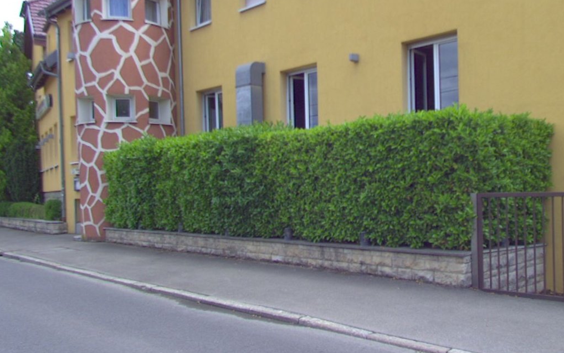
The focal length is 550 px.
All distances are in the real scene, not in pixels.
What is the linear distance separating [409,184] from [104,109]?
11131 millimetres

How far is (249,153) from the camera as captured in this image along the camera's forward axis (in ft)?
36.7

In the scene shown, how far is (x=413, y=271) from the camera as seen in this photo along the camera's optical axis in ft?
26.9

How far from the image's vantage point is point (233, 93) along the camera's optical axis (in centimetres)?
1584

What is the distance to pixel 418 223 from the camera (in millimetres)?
8319

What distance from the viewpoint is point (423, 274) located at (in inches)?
317

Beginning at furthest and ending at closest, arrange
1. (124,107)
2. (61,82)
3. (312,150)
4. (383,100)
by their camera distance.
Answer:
(61,82), (124,107), (383,100), (312,150)

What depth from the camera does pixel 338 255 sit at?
9389 millimetres

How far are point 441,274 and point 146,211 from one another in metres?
8.76

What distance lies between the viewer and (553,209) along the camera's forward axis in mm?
9183

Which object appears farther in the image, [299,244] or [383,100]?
[383,100]

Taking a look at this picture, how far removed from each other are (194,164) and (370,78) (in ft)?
14.3

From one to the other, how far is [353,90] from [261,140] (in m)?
2.84

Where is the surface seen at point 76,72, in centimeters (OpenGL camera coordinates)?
(-612, 300, -1737)

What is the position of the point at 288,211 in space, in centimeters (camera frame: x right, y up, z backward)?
(13, -66, -1051)

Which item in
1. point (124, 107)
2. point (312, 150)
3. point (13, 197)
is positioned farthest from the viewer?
point (13, 197)

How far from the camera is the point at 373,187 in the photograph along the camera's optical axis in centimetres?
891

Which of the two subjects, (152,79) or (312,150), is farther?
(152,79)

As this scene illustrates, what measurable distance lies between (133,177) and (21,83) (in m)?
16.0

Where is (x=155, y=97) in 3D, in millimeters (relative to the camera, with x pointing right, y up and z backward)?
(-3742, 2274, -17093)

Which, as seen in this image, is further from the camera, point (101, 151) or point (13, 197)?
point (13, 197)

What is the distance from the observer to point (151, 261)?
12516 millimetres

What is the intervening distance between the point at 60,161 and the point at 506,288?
57.1 ft
